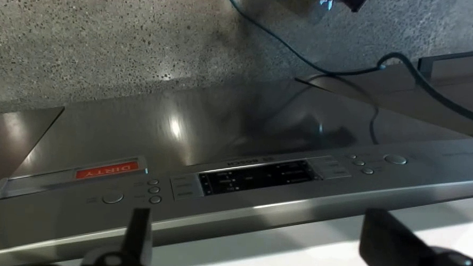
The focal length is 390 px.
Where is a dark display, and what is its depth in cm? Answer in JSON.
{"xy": [241, 179], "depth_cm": 39.9}
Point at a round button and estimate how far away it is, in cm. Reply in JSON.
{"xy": [394, 159], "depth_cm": 41.3}
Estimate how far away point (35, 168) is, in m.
0.555
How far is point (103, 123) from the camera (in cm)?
77.3
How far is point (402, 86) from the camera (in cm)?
84.9
